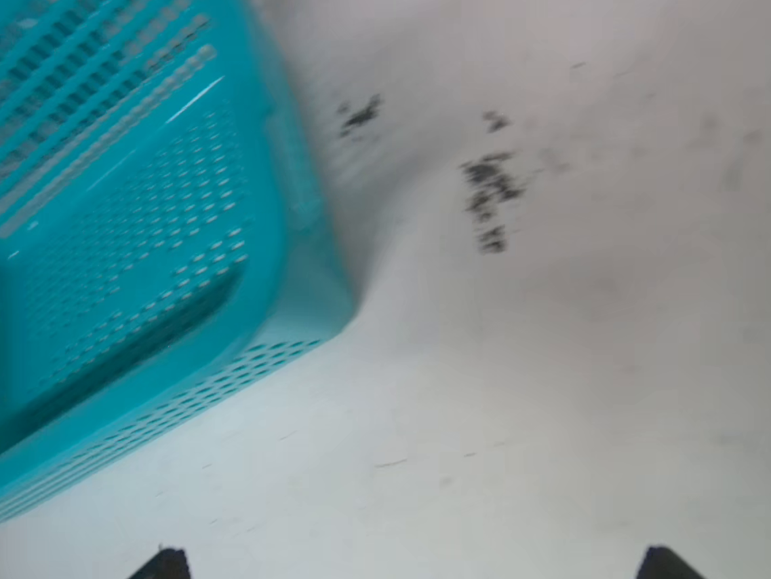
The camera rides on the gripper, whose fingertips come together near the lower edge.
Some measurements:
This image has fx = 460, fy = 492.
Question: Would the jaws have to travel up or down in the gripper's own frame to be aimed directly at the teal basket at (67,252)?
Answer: down

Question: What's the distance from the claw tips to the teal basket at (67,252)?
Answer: approximately 37.1 cm

